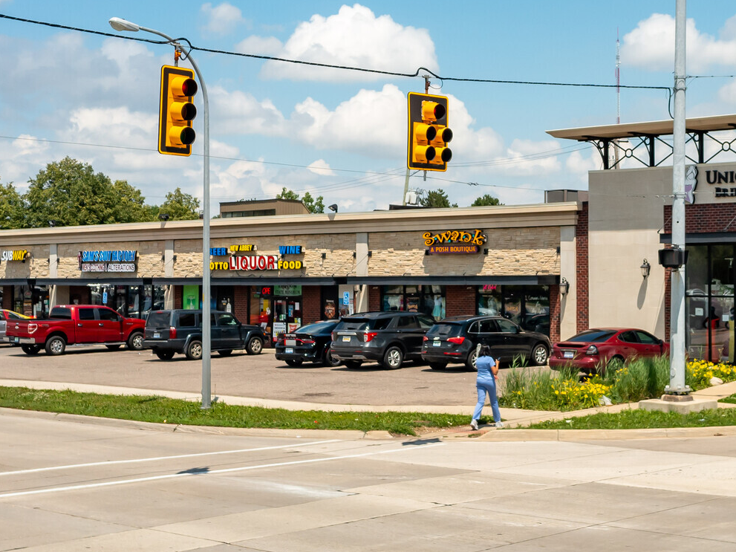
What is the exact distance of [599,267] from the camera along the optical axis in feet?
118

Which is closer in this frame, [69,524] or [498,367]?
[69,524]

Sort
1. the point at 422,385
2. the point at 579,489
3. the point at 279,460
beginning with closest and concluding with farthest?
the point at 579,489 → the point at 279,460 → the point at 422,385

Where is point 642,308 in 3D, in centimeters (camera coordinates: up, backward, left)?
(-103, -3461, -849)

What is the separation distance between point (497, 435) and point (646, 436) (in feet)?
9.29

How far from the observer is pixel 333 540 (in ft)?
39.1

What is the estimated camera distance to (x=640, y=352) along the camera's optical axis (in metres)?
30.4

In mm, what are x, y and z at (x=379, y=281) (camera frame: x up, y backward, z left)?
(-204, -44943, -475)

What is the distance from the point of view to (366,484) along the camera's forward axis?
15751mm

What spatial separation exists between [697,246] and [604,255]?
3348 mm

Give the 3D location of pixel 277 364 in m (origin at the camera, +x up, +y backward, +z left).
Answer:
(-3.05, -40.08, 3.06)

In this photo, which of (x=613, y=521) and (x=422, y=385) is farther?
(x=422, y=385)

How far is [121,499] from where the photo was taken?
1495cm

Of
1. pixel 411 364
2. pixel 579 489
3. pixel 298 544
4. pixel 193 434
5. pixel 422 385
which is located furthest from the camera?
pixel 411 364

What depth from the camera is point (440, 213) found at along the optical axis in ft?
140

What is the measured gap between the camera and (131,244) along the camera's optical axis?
186ft

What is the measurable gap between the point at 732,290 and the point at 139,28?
61.8ft

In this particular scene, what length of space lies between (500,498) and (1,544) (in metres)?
5.73

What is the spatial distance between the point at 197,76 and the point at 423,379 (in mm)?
14621

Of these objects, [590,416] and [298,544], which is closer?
[298,544]

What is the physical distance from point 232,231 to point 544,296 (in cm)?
1708

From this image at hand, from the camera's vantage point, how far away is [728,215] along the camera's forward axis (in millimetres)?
32416

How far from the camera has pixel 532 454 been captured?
18.8 metres
